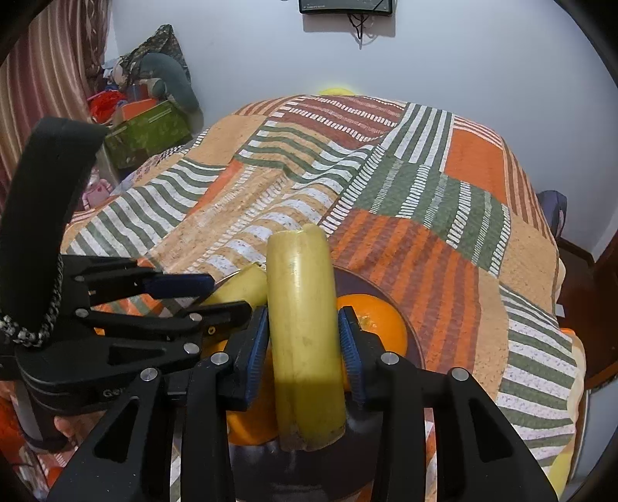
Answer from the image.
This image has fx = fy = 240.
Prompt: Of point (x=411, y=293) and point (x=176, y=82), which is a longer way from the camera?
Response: Point (x=176, y=82).

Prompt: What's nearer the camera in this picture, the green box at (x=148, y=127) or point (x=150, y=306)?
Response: Point (x=150, y=306).

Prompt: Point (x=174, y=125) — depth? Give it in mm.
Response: 1172 mm.

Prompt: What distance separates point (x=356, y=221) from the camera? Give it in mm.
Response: 252 mm.

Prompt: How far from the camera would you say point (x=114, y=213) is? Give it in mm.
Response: 262 mm.

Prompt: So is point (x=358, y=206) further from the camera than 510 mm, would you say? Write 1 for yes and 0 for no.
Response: 0

